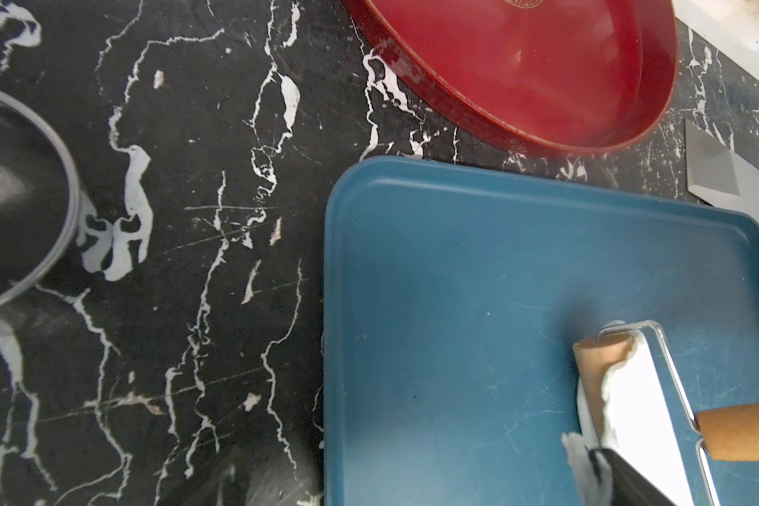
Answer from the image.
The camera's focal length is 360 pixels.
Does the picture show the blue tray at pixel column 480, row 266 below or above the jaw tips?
above
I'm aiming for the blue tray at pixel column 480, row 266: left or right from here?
right
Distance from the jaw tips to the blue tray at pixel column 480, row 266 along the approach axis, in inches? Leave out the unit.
4.5
